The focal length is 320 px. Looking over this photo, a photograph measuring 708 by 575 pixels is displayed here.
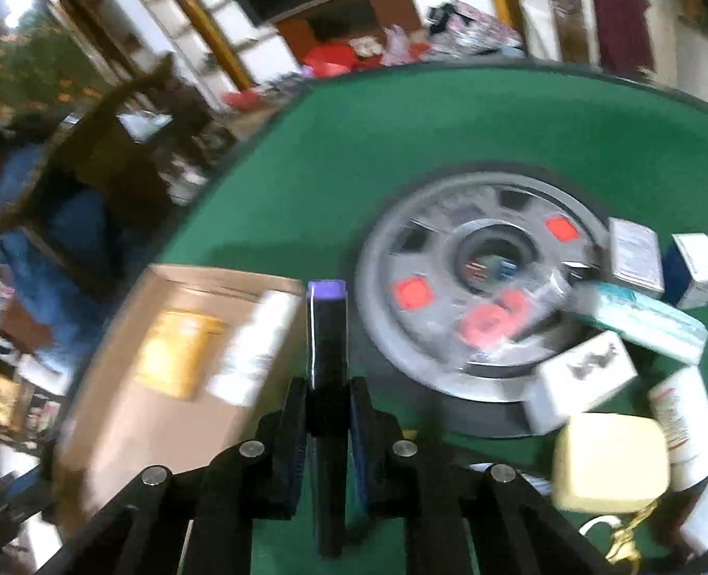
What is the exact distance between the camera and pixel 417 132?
33.4 cm

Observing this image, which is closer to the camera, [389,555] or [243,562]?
[243,562]

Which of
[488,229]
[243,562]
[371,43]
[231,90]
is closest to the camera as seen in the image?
[243,562]

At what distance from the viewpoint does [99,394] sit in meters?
0.250

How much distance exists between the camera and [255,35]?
182.6cm

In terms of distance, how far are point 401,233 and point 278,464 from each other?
0.207 m

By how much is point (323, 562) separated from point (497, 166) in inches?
12.83

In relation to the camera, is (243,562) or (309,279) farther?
(309,279)

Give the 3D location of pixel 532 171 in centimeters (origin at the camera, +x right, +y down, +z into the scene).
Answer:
(15.9, -10.4, 24.2)

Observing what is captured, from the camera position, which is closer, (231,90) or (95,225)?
(95,225)

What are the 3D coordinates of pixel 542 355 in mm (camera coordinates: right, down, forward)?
(109, 37, 160)

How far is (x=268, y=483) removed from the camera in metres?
0.068

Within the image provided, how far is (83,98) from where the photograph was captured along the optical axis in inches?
65.84

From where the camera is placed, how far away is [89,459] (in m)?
0.226

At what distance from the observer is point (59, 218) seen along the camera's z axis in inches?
13.38

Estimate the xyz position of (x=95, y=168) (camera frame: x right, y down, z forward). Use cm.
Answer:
(-41.2, -20.4, 37.6)

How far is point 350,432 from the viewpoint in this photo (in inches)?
4.10

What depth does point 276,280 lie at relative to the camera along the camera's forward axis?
0.216 metres

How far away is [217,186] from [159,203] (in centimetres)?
18.0

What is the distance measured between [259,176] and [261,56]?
2405mm

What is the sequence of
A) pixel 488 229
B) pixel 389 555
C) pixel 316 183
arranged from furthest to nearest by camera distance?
pixel 316 183, pixel 488 229, pixel 389 555

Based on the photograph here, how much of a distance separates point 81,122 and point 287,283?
46.4cm

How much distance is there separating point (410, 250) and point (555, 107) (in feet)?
0.916
